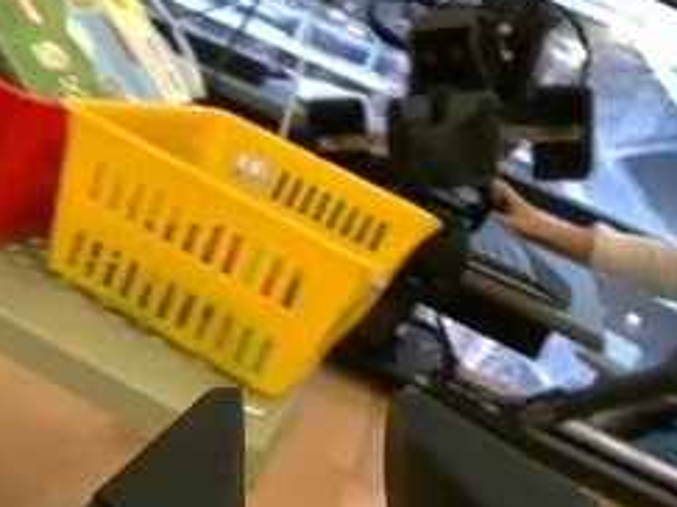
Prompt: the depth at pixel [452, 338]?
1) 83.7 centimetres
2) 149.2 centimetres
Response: 1)

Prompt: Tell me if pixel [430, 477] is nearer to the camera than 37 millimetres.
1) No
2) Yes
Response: 1)

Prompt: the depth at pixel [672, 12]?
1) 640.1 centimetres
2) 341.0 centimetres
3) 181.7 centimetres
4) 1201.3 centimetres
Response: 3)

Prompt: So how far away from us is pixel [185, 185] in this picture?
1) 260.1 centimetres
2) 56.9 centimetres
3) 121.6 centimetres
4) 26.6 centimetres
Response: 4)

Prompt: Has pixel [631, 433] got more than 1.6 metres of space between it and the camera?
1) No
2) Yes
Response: 1)

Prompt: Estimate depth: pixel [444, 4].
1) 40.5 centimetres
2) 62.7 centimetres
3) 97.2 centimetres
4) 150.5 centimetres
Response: 2)

